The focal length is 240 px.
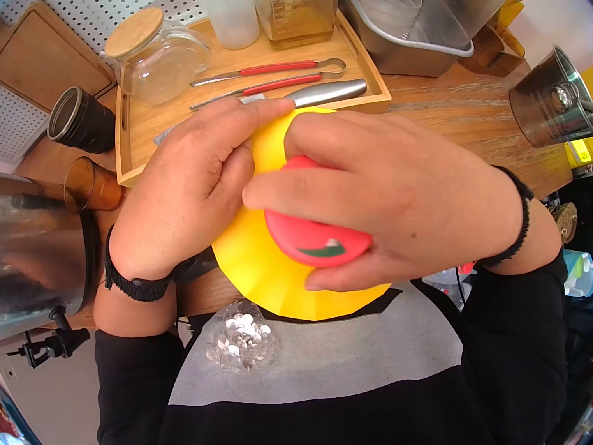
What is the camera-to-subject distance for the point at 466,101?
295mm

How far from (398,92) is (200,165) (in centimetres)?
31.9

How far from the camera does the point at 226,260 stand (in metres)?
0.159

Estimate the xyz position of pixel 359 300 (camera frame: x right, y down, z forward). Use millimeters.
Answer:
(44, 54, 156)

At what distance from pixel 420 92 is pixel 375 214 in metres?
0.329

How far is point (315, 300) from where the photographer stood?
15.6 cm

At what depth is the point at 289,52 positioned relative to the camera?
29.2cm

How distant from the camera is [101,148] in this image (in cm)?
26.3

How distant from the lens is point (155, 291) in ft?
0.476

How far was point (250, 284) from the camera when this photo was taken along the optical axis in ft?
0.516

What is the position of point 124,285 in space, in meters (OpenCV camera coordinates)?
(-0.122, 0.045, 0.134)

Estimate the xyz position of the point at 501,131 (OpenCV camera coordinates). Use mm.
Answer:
(376, -165, 291)

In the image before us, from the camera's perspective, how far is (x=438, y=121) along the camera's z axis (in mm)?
295

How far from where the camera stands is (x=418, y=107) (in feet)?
0.970
